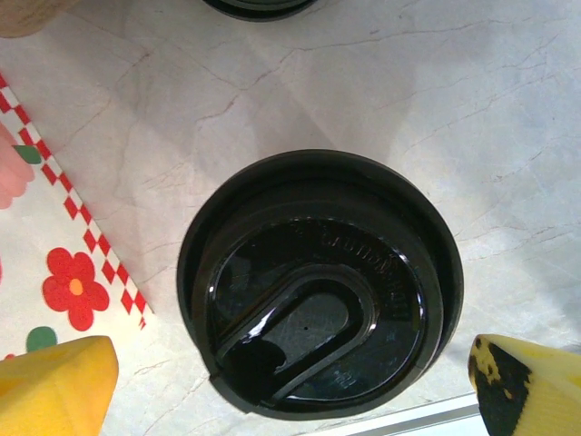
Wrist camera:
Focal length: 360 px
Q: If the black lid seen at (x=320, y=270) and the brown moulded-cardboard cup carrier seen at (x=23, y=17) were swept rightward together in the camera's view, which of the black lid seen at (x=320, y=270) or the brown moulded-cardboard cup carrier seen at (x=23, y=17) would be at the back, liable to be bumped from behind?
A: the brown moulded-cardboard cup carrier
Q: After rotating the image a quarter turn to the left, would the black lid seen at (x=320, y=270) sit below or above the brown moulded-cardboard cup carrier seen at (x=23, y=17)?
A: above
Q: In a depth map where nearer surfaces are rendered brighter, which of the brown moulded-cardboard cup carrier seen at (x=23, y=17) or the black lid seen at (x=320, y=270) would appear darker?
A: the brown moulded-cardboard cup carrier
